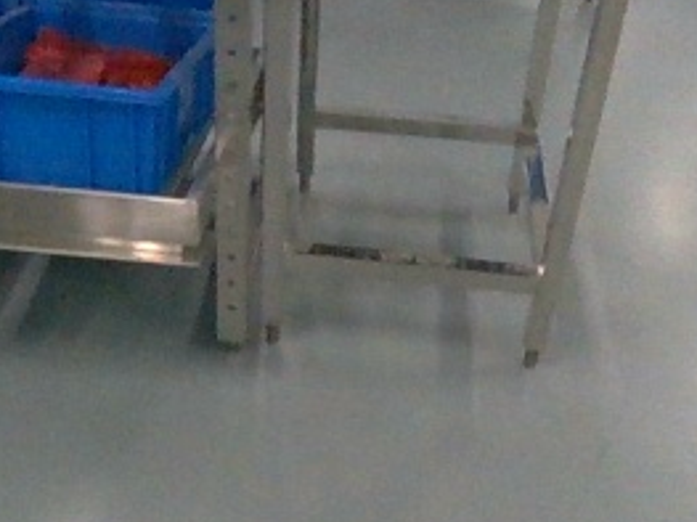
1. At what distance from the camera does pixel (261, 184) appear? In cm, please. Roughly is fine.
181
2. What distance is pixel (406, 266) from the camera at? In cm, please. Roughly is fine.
182
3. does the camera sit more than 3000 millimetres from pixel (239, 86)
Nope
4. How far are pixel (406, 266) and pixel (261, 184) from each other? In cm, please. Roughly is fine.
28
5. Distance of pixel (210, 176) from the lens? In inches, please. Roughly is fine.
67
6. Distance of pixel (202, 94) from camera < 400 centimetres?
Yep
